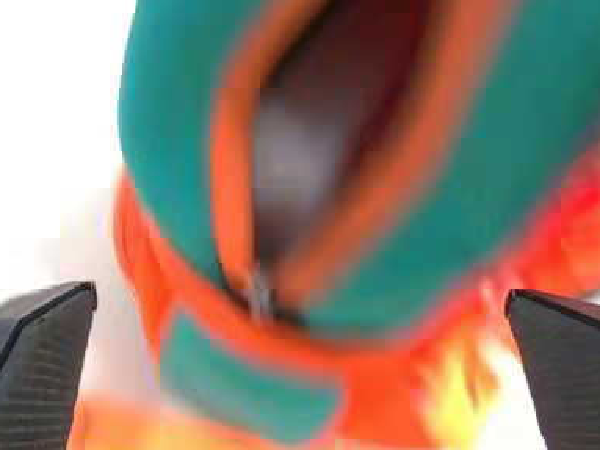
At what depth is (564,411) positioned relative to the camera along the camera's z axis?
90 millimetres

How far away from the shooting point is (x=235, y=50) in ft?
0.289

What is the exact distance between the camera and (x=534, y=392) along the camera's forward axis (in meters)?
0.098

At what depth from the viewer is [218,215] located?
98mm

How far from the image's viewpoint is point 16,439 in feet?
0.219

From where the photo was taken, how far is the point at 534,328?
96mm

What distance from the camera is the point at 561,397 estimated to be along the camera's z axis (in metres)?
0.091

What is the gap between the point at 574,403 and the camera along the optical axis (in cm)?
8.7

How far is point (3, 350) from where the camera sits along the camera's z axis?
6.8 cm
